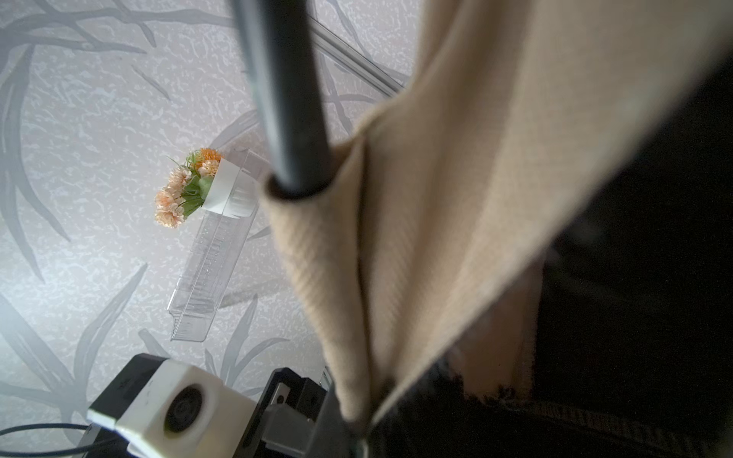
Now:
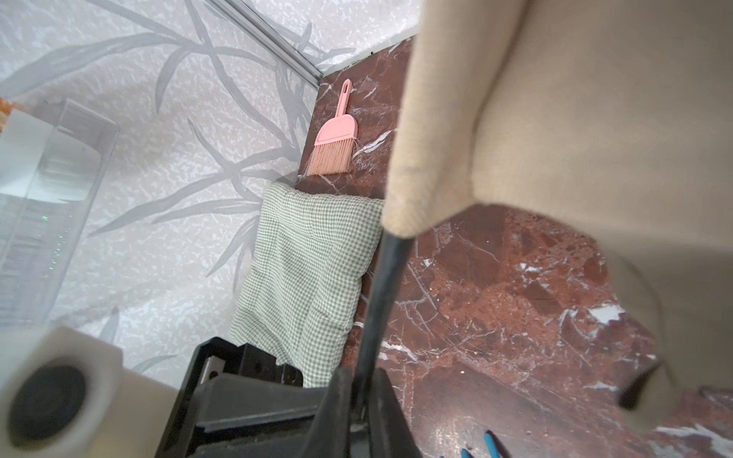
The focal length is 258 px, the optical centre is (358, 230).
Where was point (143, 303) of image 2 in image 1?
[272, 294]
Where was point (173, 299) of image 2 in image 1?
[292, 295]
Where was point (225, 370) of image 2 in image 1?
moved
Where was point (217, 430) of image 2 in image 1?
moved
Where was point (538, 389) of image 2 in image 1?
out of view
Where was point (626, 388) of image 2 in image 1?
out of view
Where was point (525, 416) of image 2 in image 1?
out of view
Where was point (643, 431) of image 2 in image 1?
out of view
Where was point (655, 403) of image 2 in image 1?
out of view
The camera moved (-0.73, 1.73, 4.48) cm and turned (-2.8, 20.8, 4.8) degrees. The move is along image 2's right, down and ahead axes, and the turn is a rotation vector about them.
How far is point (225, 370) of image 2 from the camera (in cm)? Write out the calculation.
Same point in image 1: it moved, so can't triangulate
Estimated depth: about 14.8 cm
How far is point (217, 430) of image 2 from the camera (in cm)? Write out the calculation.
Same point in image 1: it moved, so can't triangulate
Estimated depth: about 11.0 cm
